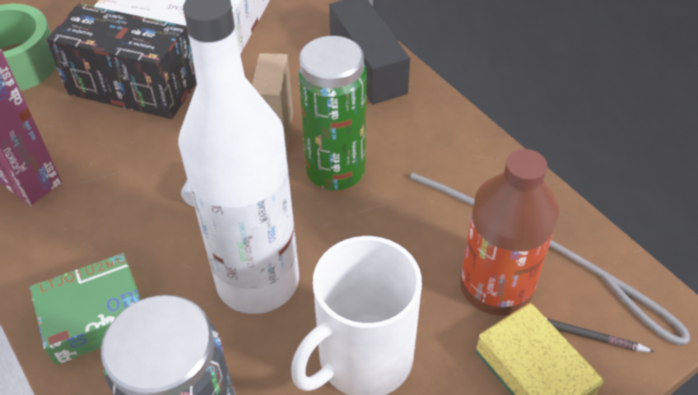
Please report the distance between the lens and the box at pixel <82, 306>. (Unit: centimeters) about 65.6 centimetres
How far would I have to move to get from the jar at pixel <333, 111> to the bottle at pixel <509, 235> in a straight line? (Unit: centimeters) about 19.3 centimetres
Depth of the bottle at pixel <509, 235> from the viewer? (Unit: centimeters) about 59.4 centimetres
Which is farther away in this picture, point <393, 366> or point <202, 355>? point <393, 366>
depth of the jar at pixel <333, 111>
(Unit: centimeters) about 68.2 centimetres
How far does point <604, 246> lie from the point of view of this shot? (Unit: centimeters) about 72.6 centimetres
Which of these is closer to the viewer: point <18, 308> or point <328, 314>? point <328, 314>
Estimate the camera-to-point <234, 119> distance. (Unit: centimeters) about 52.4 centimetres
